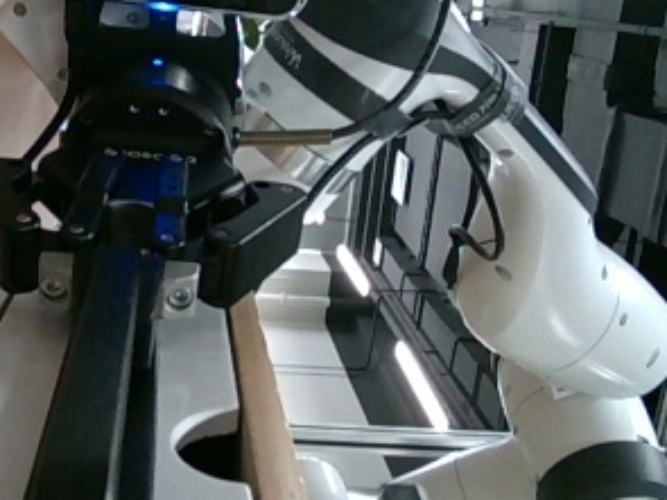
[INFO] depth at the spot at <270, 460>: 9.4 inches
[INFO] lens-to-spot at <195, 381> distance: 10.9 inches
[INFO] depth at the spot at <283, 460>: 9.4 inches
[INFO] nearest to cam (the spot at <161, 304>|the spot at <109, 397>): the spot at <109, 397>
[INFO] more remote of the spot at <93, 435> and the spot at <148, 107>: the spot at <148, 107>
